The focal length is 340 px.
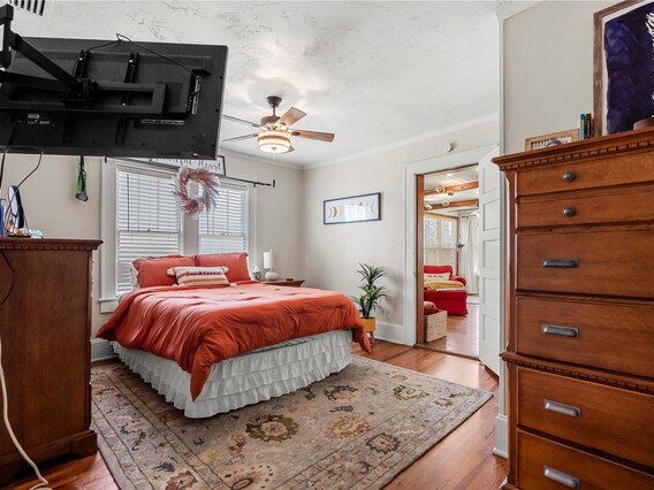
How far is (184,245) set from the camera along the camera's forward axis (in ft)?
14.6

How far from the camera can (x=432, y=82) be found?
289 cm

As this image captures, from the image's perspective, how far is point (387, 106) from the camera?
3.38 metres

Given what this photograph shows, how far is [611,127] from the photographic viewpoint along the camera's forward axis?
1.60 metres

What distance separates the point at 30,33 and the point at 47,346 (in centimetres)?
207

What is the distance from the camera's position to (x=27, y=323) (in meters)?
1.73

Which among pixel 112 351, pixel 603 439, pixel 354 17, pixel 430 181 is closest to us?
pixel 603 439

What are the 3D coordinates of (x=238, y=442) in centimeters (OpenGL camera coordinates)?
(-52, -117, -203)

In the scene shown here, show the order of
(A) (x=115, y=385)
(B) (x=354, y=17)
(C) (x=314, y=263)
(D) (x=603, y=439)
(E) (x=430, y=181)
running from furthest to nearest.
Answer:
(E) (x=430, y=181) > (C) (x=314, y=263) > (A) (x=115, y=385) > (B) (x=354, y=17) > (D) (x=603, y=439)

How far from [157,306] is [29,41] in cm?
198

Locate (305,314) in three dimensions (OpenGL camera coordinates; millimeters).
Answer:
(-171, -566, -2773)

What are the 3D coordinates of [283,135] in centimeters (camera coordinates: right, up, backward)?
(-38, 96, -299)

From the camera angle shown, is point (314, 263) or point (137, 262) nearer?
point (137, 262)

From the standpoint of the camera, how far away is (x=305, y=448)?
1.97 m

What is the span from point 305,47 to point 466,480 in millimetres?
2833

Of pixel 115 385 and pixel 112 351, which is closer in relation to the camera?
pixel 115 385

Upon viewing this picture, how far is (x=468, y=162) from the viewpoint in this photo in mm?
3766

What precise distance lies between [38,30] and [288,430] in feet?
10.0

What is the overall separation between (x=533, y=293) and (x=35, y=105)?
1.88m

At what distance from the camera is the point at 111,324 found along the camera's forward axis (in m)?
3.12

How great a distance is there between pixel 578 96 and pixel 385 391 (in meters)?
2.37

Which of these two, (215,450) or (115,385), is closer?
(215,450)

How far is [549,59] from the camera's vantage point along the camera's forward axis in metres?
1.86
